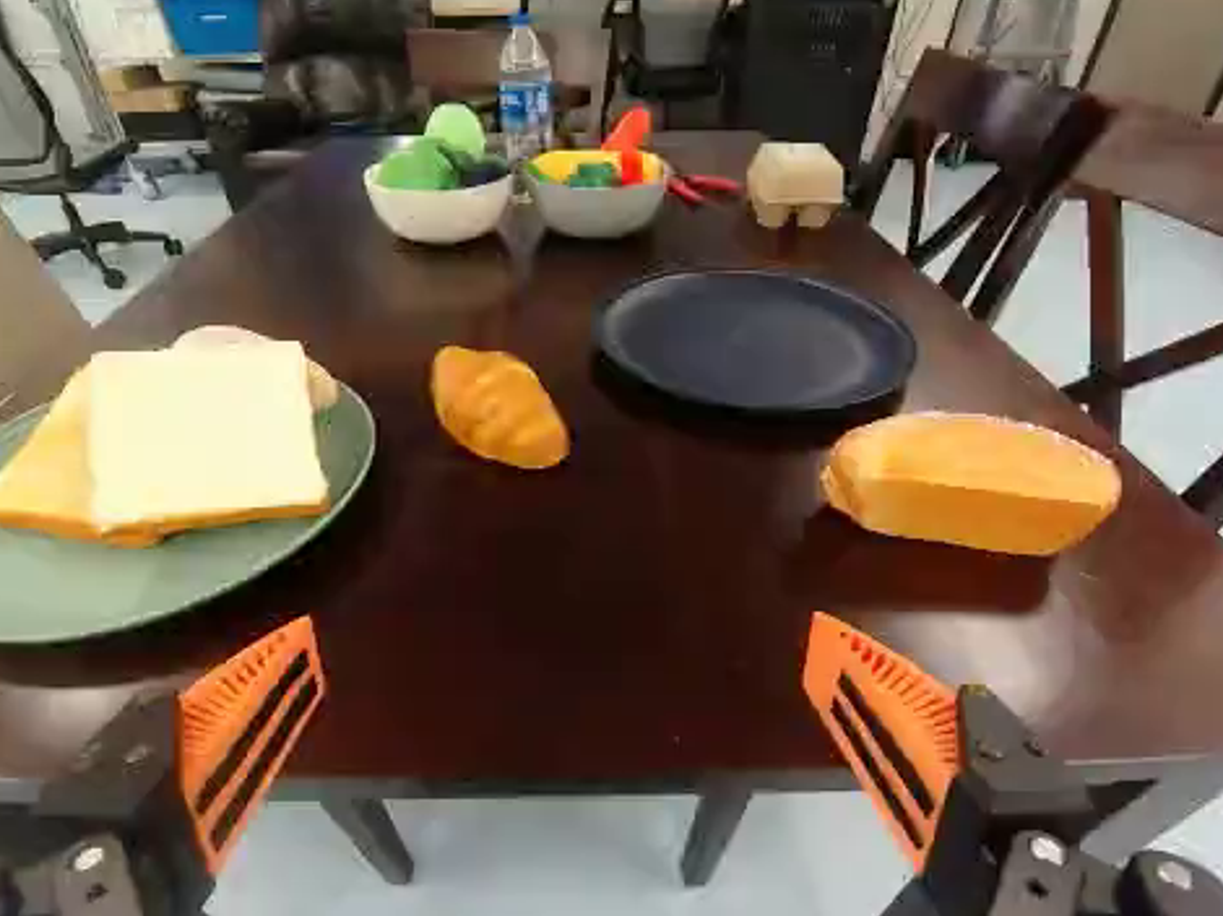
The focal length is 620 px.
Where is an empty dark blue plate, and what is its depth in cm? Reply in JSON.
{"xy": [755, 342], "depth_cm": 51.7}
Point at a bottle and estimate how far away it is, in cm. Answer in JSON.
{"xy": [524, 87], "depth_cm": 69.5}
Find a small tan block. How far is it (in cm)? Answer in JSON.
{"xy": [794, 183], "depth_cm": 70.7}
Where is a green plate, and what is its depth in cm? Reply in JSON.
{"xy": [97, 579], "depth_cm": 31.0}
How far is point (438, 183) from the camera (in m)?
0.638
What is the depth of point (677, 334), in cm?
52.7
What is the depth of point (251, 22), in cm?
281.2
